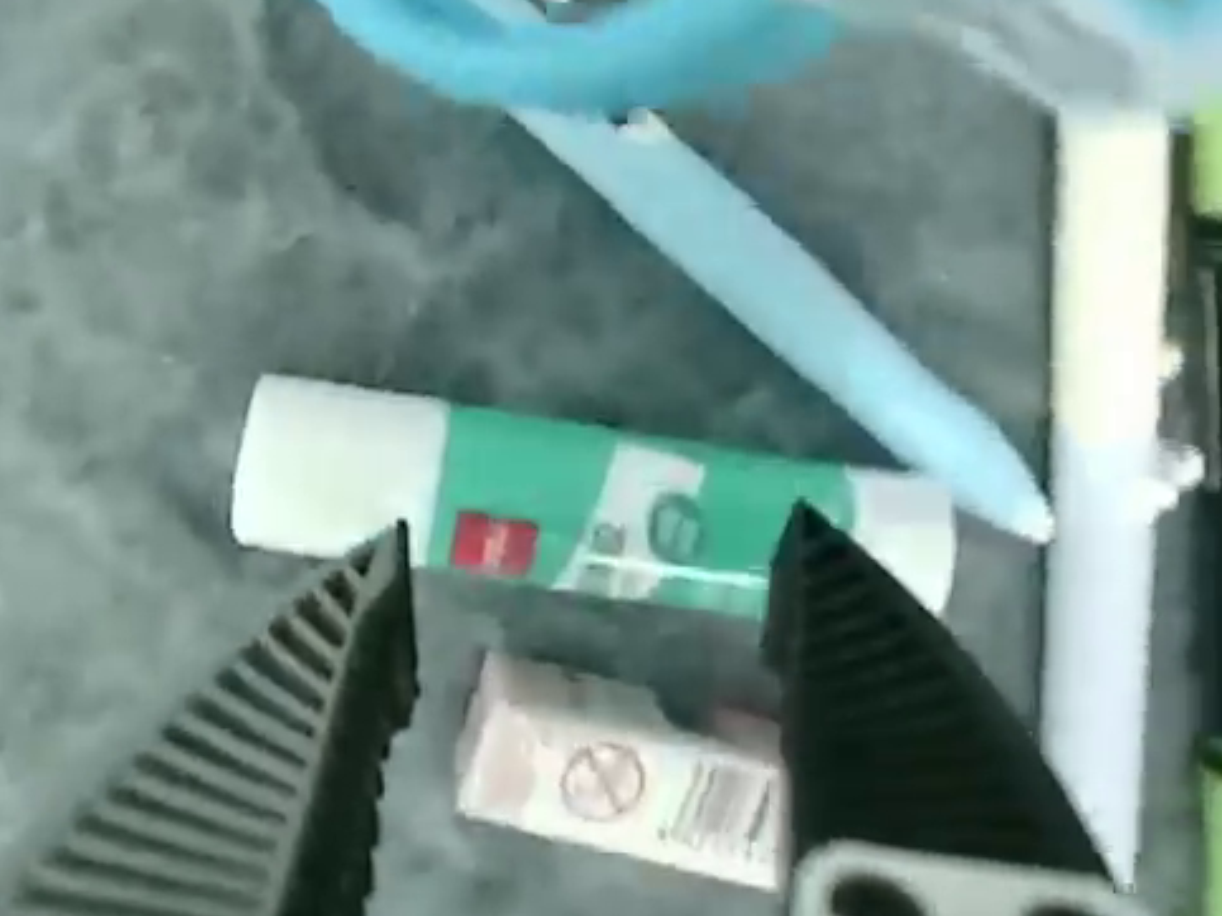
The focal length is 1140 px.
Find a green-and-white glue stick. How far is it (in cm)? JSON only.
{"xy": [509, 497], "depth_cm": 12.6}
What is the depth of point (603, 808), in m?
0.136
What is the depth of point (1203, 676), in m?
0.153
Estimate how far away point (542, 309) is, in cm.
13.9
